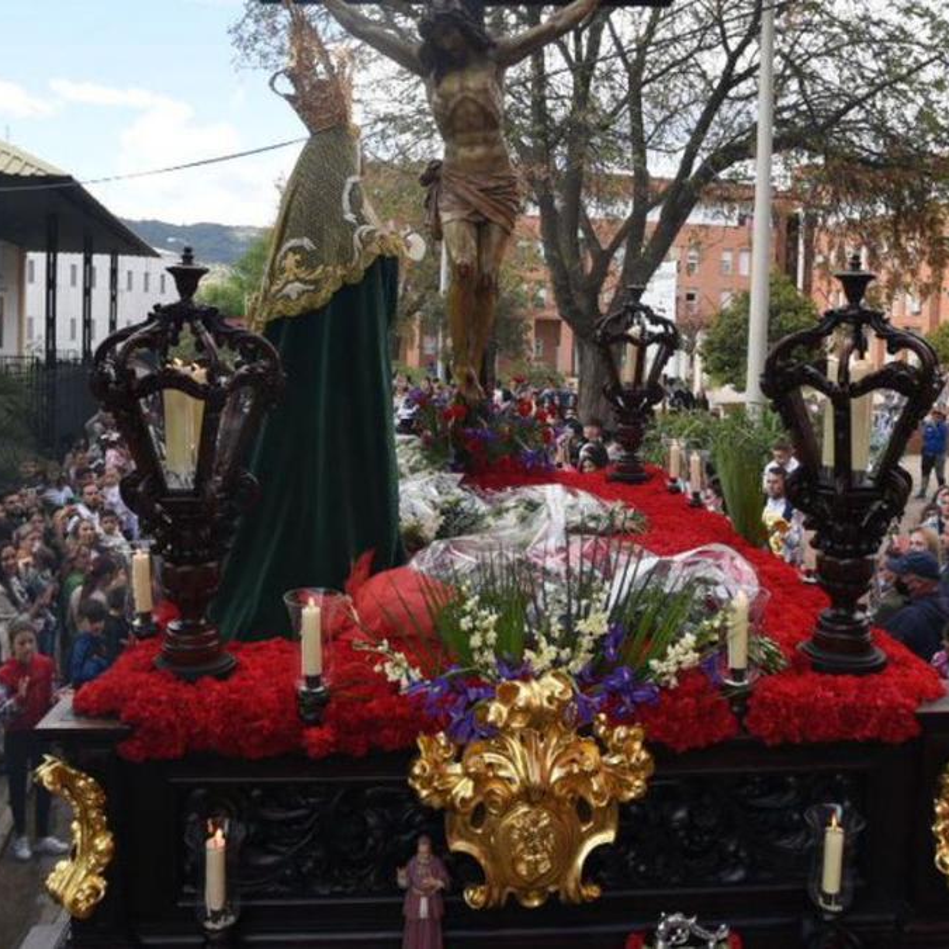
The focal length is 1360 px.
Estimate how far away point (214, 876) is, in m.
3.986
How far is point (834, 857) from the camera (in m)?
4.156
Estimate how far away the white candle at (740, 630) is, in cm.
432.8
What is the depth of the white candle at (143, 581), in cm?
505.9
